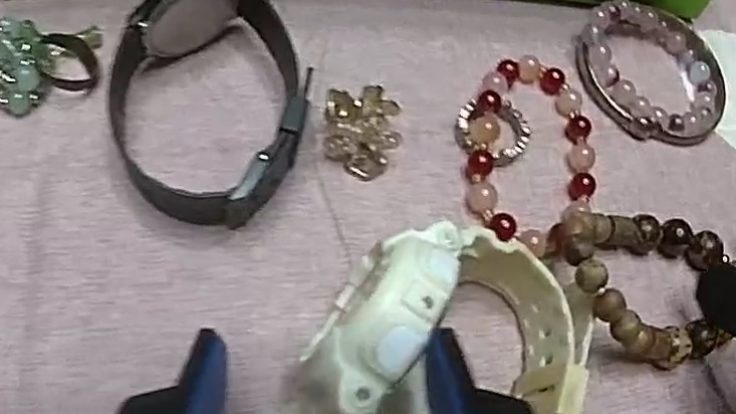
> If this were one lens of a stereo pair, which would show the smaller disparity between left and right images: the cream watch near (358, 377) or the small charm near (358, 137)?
the small charm
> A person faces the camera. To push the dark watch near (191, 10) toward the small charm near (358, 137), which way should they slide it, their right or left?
left
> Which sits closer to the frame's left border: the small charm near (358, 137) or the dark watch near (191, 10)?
the dark watch
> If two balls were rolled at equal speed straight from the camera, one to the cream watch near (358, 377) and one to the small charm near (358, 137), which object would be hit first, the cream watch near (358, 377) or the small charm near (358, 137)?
the cream watch
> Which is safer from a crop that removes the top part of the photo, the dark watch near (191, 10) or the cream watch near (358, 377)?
the cream watch
